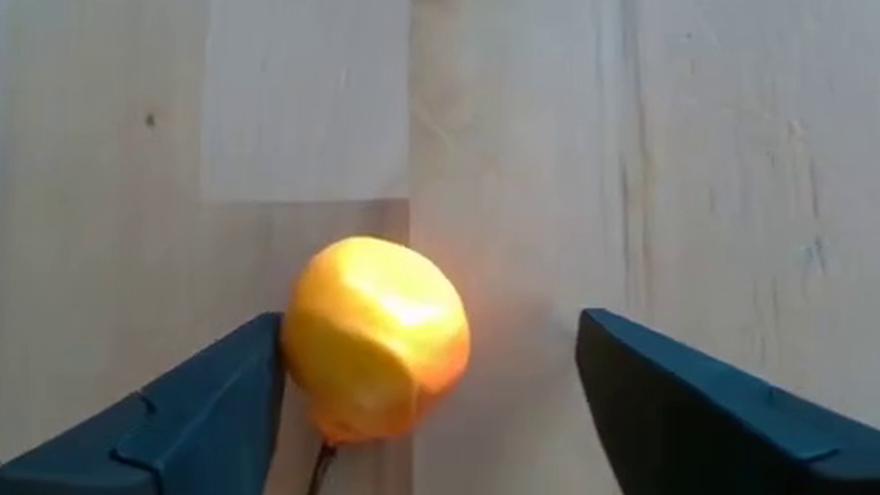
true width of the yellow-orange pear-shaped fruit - 2.9 cm
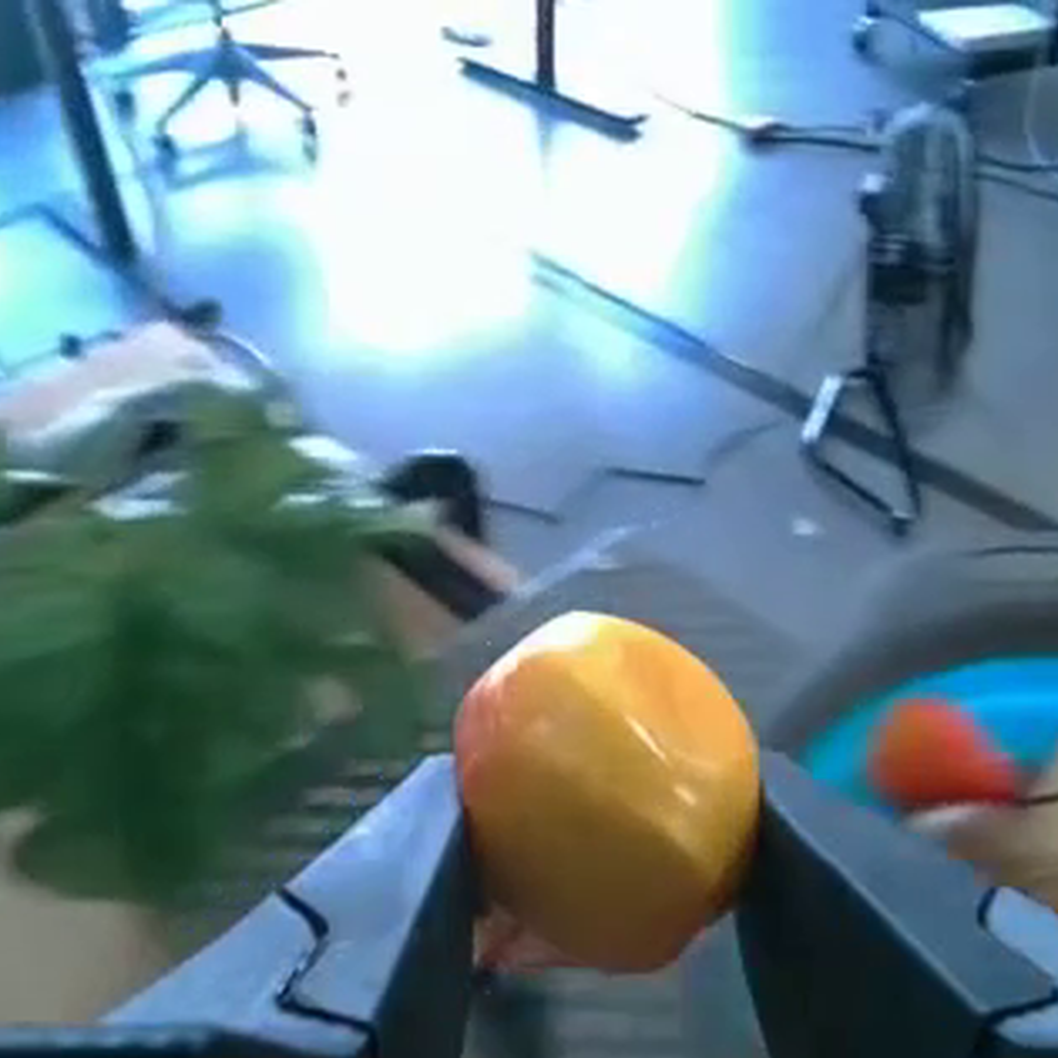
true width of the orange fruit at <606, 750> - 2.8 cm
